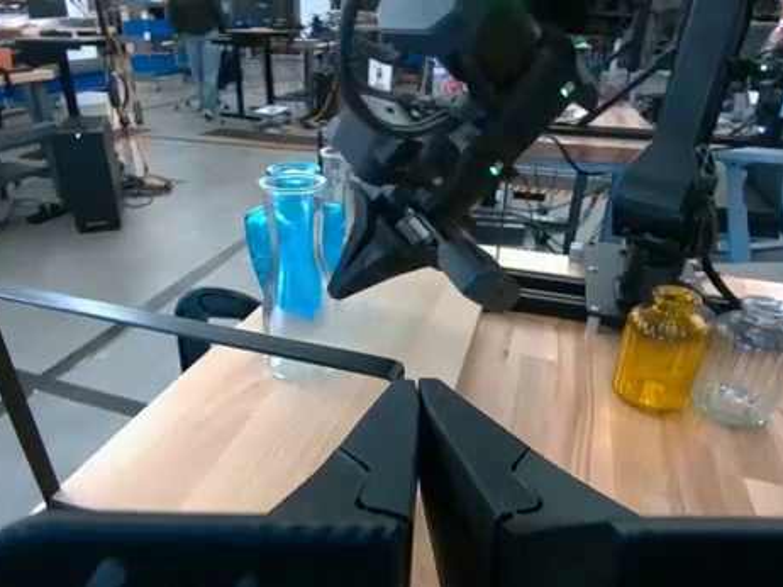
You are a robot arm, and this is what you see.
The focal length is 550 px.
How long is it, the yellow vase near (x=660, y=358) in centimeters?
10.4
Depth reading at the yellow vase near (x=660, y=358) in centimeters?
43.7
